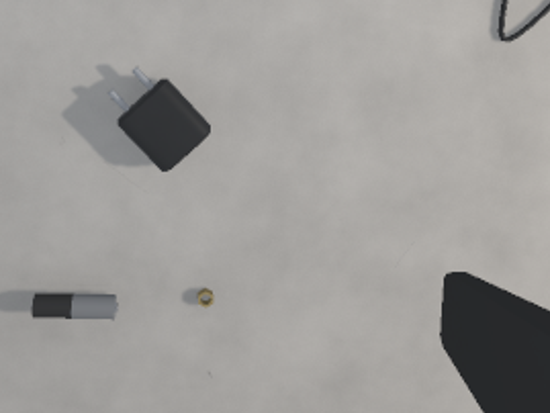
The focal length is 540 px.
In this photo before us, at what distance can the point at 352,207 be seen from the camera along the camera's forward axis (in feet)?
1.168

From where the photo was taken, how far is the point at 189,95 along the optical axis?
309 millimetres

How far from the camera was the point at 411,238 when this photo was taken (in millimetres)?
371

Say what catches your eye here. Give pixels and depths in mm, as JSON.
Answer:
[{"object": "battery", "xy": [74, 305], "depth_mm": 327}, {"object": "charger", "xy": [162, 123], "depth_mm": 293}]

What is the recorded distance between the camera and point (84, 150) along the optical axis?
0.308m

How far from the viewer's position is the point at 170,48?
29.7 cm

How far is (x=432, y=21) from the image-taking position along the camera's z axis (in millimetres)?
325
